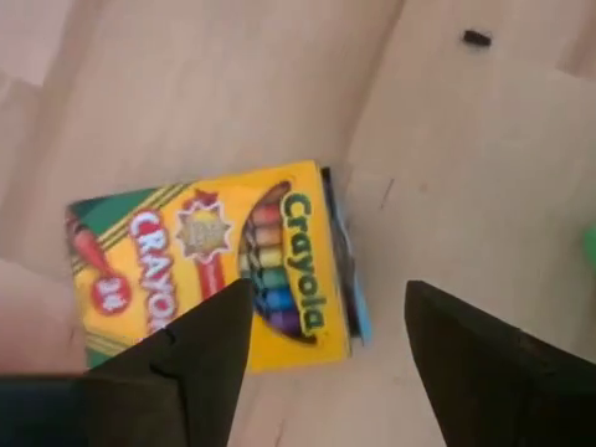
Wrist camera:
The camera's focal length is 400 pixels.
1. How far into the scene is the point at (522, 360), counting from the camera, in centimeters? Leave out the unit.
6.4
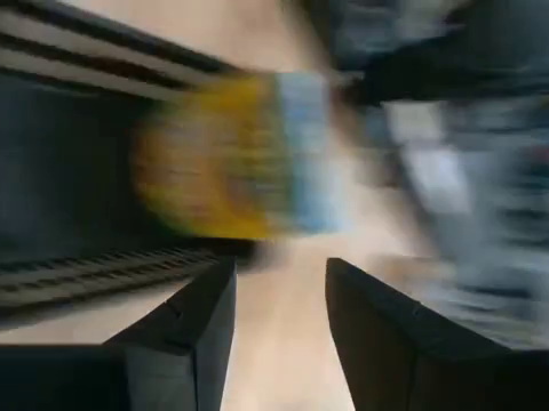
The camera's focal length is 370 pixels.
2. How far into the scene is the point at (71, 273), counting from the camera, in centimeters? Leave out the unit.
18.2
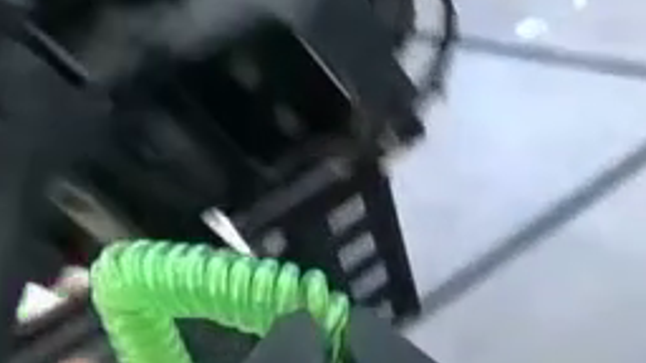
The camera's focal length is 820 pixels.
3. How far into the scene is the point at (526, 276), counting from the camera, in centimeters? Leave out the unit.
197.9
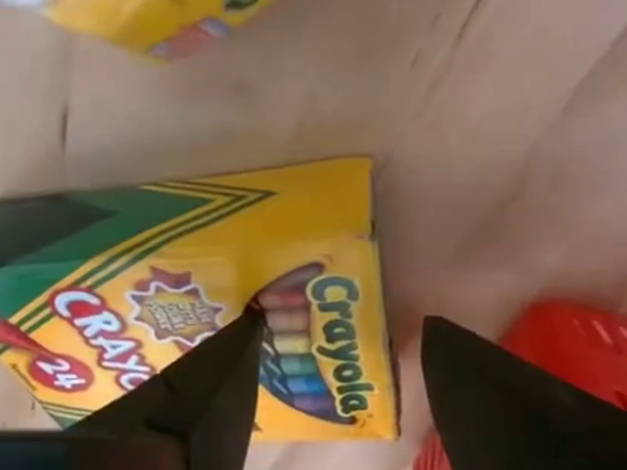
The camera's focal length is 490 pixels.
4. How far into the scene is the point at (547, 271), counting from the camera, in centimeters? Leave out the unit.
12.0
